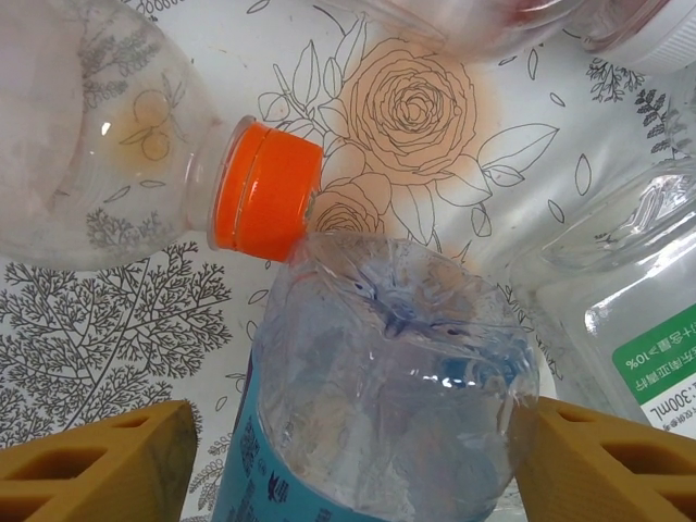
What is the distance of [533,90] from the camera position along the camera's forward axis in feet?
0.420

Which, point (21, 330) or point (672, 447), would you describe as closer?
point (672, 447)

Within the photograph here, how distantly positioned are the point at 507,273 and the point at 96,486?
123 millimetres

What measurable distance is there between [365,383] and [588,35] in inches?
4.16

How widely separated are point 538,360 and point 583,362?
3.4 cm

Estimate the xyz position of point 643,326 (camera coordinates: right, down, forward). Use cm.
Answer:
(7.1, 1.6, 10.1)

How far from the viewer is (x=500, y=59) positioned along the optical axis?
126 mm

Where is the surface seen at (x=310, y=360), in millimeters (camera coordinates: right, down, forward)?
(-6, 18, 78)

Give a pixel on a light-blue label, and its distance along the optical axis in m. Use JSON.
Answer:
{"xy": [285, 485], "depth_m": 0.072}

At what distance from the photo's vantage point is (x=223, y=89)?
0.416 ft

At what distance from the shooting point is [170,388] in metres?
0.147

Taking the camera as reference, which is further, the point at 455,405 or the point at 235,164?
the point at 235,164

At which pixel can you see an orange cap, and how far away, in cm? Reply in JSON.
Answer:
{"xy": [266, 190], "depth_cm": 9.1}

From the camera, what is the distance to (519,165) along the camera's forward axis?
0.133m

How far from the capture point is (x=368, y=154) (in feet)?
0.431

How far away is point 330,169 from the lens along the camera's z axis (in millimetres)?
132

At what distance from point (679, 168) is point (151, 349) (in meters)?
0.179

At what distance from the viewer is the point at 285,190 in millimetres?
92

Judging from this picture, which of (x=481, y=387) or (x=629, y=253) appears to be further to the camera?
(x=629, y=253)
